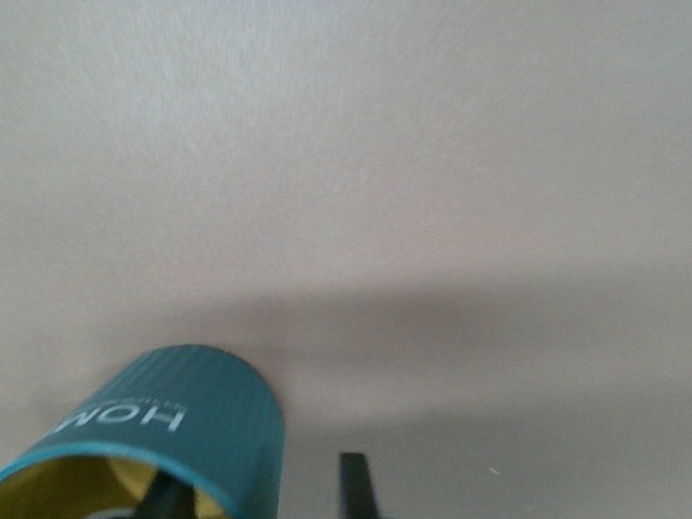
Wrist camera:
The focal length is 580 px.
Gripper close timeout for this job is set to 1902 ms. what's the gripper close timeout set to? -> It's set to 1902 ms.
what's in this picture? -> A blue-green cup with a yellow interior is on its side at the lower left of a smooth greyish-beige surface, with dark gripper fingers near it.
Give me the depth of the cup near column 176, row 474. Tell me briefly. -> It's roughly 13.5 cm from the lens.
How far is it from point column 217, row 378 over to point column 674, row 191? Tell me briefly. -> Approximately 18.3 cm.
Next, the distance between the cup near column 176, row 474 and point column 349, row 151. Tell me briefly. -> My estimate is 13.3 cm.
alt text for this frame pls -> A teal cup with a yellow inside lying on a plain pale surface, with dark gripper tips at the bottom edge.
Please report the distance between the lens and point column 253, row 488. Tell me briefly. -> 15.4 cm from the camera.
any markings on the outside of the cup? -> Yes, it has white lettering that appears upside down, with "HOM" readable.
